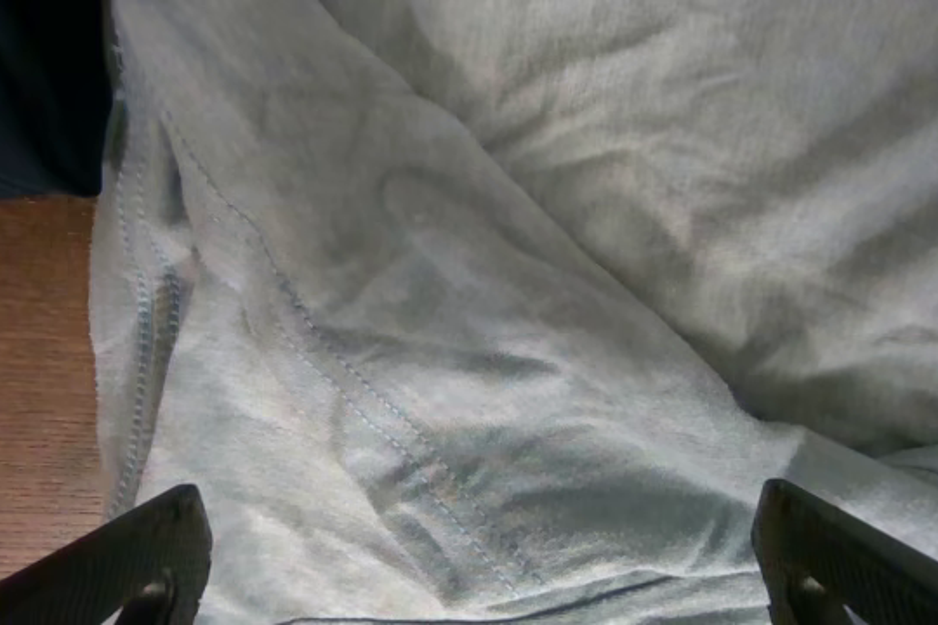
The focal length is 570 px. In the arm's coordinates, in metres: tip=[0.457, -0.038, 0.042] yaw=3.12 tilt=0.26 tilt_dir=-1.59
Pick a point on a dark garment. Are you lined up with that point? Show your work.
Dark garment: pixel (19, 85)
Spot straight below the gripper: (482, 421)
Gap right in the image ≈ -0.085 m
Gap up in the image ≈ 0.071 m
Image right, in the arm's axes = (cos(yaw), sin(yaw)) = (cos(3.12), sin(3.12)) = (-1.000, 0.022)
Image up, in the arm's axes = (-sin(yaw), cos(yaw)) = (-0.022, -1.000)
Move = gap right · image right + gap up · image up = -0.085 · (-1.000, 0.022) + 0.071 · (-0.022, -1.000) = (0.083, -0.073) m
Target = tip + move = (0.457, -0.038) + (0.083, -0.073) = (0.540, -0.111) m
Distance to move = √(0.083² + (-0.073)²) = 0.111 m
Lined up (within 0.02 m)? 0.111 ≥ 0.02, so no
